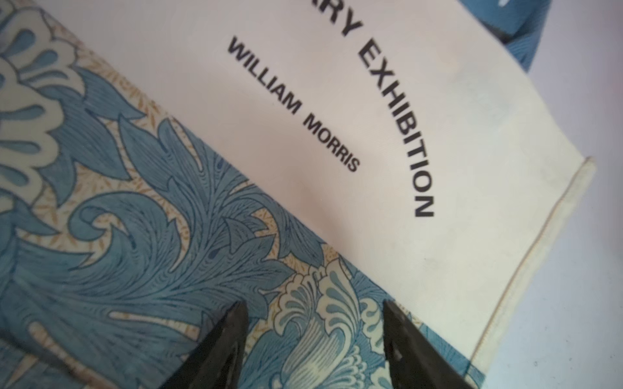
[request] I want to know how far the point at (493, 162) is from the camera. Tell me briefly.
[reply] The point at (493, 162) appears at a camera distance of 12.1 centimetres.
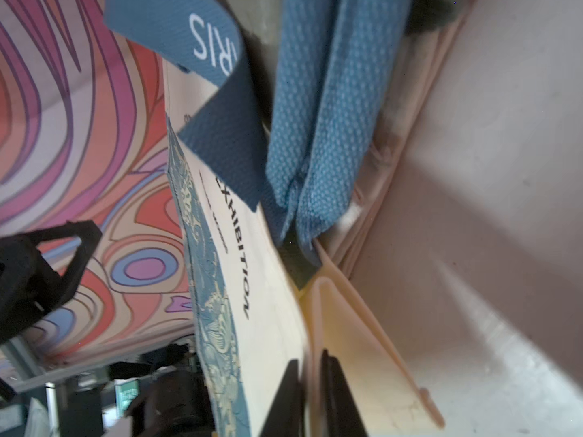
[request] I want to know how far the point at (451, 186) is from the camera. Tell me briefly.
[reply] The point at (451, 186) appears at a camera distance of 9.3 centimetres.
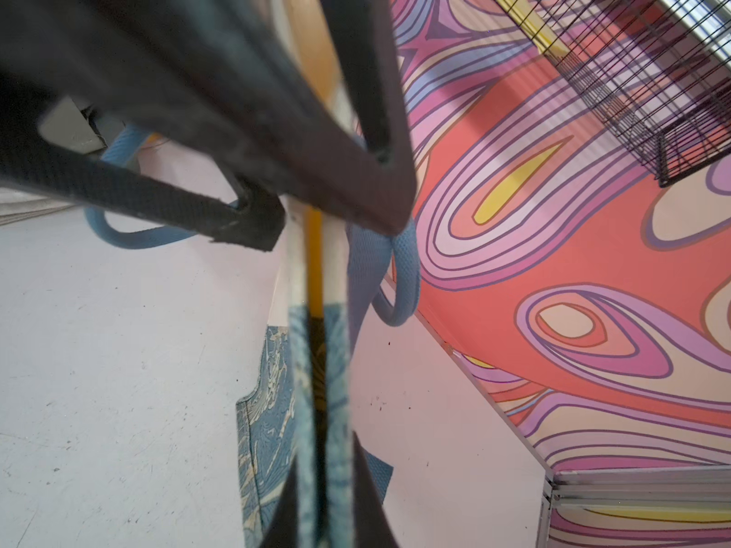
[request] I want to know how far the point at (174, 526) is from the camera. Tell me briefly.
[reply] The point at (174, 526) appears at a camera distance of 27.0 centimetres.
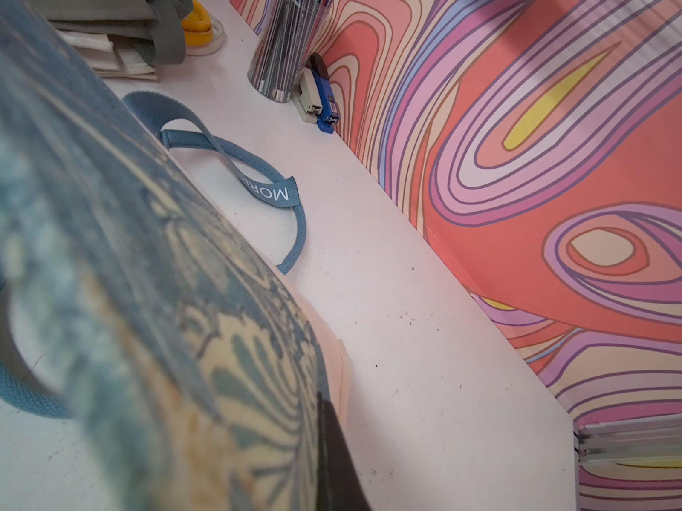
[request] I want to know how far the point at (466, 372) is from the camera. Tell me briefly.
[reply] The point at (466, 372) appears at a camera distance of 42.9 centimetres.
